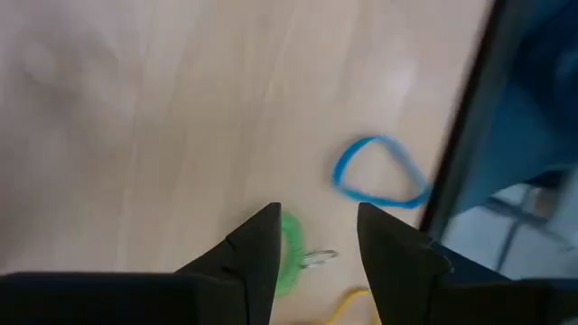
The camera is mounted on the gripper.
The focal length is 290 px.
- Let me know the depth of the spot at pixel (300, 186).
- 6.6in
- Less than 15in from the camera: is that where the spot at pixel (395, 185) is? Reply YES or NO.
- YES
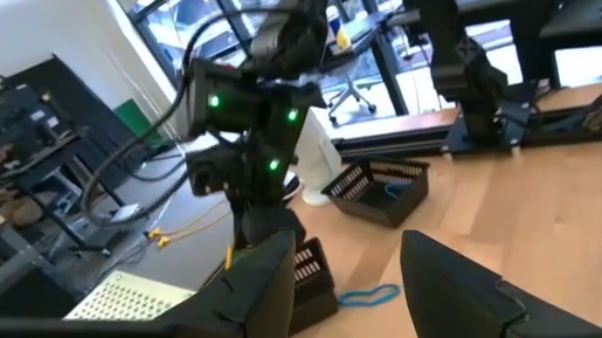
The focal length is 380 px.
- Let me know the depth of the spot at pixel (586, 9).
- 27.9in
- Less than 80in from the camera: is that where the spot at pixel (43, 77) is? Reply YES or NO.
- NO
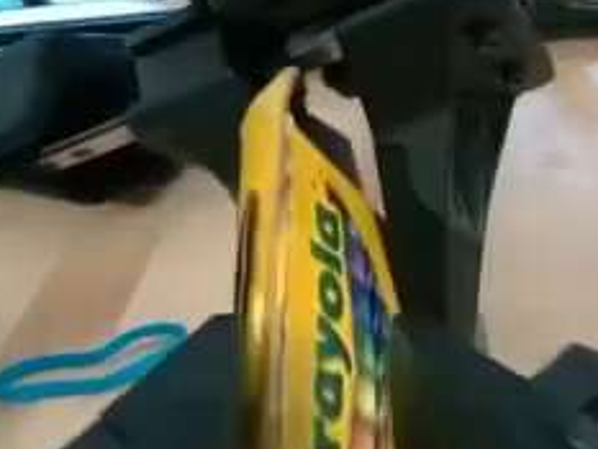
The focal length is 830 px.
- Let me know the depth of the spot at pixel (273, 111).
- 4.9in
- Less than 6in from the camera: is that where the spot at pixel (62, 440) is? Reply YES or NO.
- NO
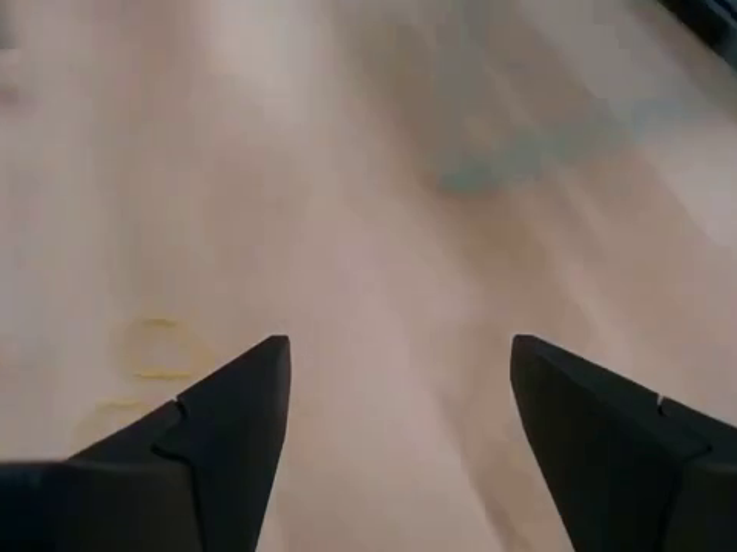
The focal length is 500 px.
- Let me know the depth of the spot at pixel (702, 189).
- 11.9in
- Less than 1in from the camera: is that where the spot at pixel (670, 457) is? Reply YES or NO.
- NO
